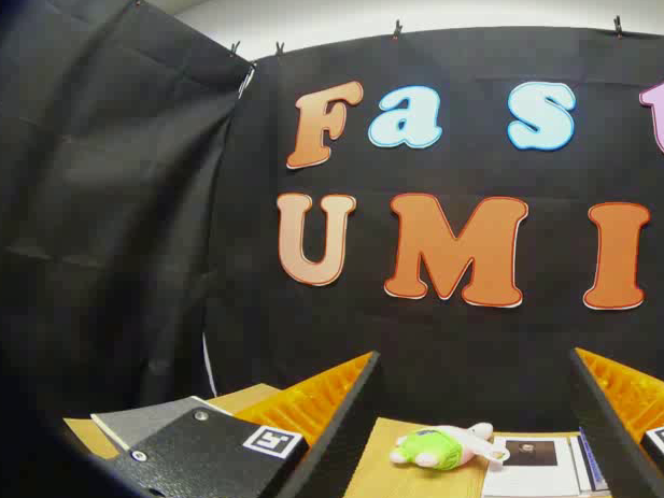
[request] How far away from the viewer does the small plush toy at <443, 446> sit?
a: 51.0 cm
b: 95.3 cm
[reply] a: 51.0 cm
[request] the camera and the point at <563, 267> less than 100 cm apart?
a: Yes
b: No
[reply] a: Yes
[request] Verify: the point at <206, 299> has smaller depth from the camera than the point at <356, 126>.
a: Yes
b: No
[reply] b: No
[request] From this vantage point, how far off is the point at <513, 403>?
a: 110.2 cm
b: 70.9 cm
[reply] b: 70.9 cm
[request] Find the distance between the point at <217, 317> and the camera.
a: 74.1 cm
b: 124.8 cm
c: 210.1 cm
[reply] b: 124.8 cm
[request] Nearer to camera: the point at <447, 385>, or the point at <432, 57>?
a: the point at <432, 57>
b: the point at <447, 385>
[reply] b: the point at <447, 385>
